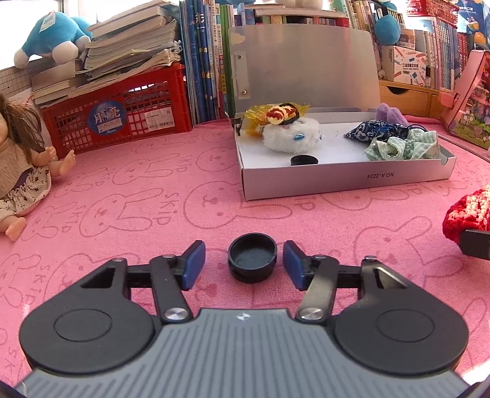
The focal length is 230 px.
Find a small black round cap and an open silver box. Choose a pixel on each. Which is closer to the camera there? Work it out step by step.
Small black round cap: at (252, 257), depth ≈ 15.3 cm
Open silver box: at (345, 179), depth ≈ 21.4 cm
Compare the depths: 15.3 < 21.4
Closer: small black round cap
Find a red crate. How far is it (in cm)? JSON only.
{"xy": [122, 119], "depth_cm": 41.8}
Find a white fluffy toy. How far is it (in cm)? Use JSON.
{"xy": [290, 134], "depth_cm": 28.5}
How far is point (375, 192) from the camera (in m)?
0.22
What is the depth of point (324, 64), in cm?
39.6
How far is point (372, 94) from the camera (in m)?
0.40
